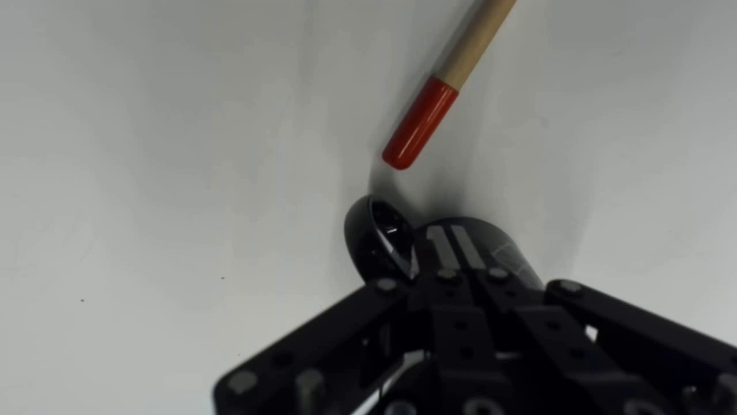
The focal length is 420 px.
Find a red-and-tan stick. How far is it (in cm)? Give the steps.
Pixel: (439, 93)
Opposite edges: (437, 72), (460, 87)
Apparent size = sqrt((460 - 437)**2 + (87 - 72)**2) = 27 px
Actual size ~ 1.3 cm
Distance from the camera = focal length * actual size / apparent size = 420 * 1.3 / 27 = 20.2 cm
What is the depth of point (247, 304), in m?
0.268
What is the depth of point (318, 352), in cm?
9.2
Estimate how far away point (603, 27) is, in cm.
20.4
